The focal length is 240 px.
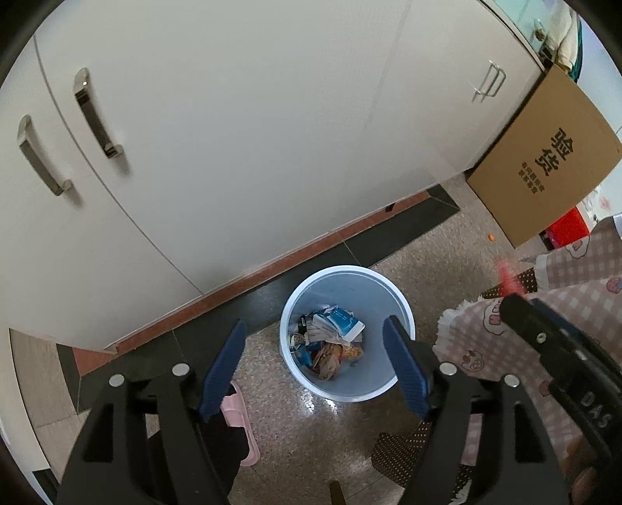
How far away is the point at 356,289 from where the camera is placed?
49.4cm

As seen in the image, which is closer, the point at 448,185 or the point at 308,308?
the point at 308,308

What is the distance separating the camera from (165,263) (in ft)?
1.17

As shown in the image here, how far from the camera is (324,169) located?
393 mm

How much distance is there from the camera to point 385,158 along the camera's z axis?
467 mm

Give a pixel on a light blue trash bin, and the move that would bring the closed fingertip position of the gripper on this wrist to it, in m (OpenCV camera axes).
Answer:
(389, 381), offset (0.132, 0.175, 0.229)

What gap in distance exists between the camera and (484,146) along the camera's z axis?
2.435ft

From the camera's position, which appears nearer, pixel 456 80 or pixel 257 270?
pixel 456 80

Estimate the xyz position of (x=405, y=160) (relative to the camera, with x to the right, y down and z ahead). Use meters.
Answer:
(0.228, -0.245, 0.521)

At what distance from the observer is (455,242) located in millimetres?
816

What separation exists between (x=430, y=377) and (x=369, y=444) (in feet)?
2.18

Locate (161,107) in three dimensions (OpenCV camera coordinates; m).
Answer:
(-0.137, -0.138, 0.151)

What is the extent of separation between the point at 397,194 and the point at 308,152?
471mm

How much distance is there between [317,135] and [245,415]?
62.8cm

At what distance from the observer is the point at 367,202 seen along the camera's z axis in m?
0.64

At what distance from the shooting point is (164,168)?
0.693 feet

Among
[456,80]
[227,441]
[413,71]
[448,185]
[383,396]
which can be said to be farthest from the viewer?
[448,185]

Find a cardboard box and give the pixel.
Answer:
(544, 163)

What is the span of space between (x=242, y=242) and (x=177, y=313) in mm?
327
